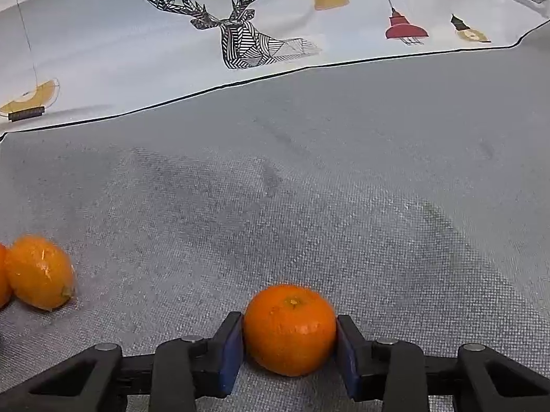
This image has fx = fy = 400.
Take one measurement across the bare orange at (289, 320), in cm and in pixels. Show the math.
Actual size ≈ 3.2 cm
Opposite edges: (289, 284), (289, 377)
Size in pixels = 377 - 284 = 93 px
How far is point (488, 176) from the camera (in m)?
0.246
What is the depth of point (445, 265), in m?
0.159
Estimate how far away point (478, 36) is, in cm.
52.0
